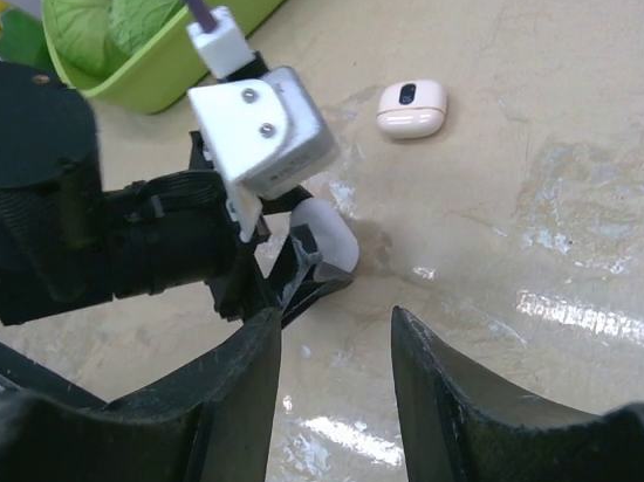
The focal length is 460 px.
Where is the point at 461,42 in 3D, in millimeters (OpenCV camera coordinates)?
(112, -158, 369)

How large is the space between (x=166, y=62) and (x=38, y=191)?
350 mm

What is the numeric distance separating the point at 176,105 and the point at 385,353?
36.6cm

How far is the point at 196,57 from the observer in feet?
1.552

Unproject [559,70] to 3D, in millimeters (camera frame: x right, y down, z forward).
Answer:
(168, -121, 323)

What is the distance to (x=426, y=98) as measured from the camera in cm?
34.3

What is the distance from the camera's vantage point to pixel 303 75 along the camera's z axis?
1.446 feet

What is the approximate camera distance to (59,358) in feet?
1.622

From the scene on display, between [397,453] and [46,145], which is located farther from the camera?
[397,453]

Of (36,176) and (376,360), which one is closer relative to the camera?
(36,176)

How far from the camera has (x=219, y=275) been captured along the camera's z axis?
0.256 metres

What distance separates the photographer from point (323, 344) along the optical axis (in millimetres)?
349

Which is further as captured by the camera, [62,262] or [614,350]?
[614,350]

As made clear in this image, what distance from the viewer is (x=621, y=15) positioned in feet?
1.028

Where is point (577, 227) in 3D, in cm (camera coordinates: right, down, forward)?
(16.3, -0.9, 28.7)

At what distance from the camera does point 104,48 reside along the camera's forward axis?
0.500m

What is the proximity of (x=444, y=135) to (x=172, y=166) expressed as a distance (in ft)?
0.946

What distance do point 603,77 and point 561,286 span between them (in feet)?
0.481

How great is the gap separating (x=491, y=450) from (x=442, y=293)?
0.898 ft

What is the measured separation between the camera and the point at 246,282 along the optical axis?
26.3 cm

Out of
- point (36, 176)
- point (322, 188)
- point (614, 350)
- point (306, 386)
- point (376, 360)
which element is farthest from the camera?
point (322, 188)

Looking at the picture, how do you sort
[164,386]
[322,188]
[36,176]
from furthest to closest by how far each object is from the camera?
1. [322,188]
2. [36,176]
3. [164,386]

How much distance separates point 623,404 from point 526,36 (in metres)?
0.264
